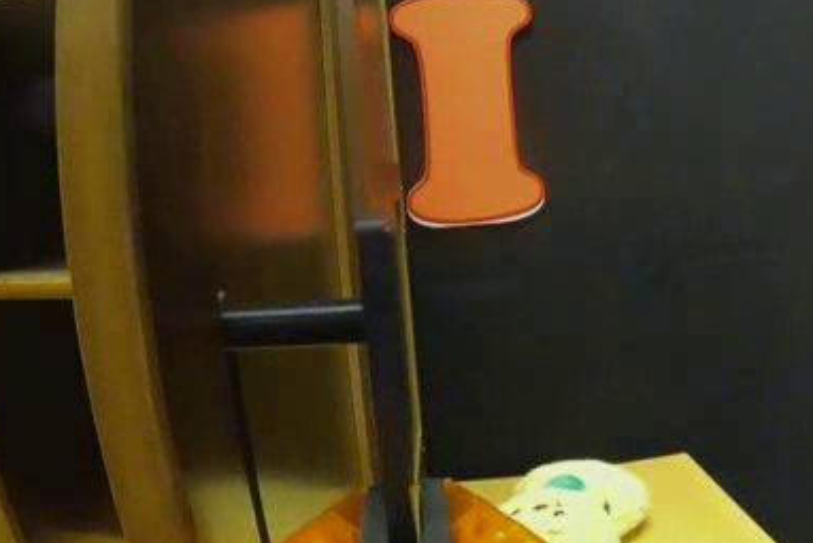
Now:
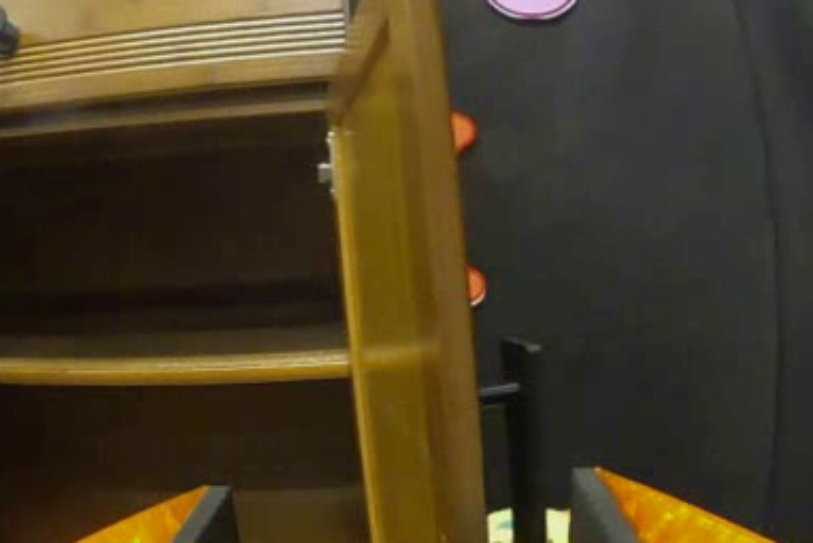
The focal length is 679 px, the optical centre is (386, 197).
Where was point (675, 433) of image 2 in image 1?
[762, 375]
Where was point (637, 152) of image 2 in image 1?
[721, 44]
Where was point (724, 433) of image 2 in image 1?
out of view
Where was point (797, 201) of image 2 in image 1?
out of view
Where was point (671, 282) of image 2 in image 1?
[762, 196]
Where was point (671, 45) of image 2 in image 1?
out of view
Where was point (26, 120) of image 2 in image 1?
out of view
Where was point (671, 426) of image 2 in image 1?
[758, 367]
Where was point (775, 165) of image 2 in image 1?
out of view
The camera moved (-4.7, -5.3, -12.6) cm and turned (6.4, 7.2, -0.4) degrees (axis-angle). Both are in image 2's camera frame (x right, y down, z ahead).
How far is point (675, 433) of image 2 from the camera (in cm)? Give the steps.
Match in image 1: (762, 375)
Lens distortion: too large to triangulate
Depth by eye: about 92.8 cm
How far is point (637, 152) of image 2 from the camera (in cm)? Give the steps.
Match in image 1: (721, 44)
Lens distortion: too large to triangulate
Depth by eye: about 98.7 cm
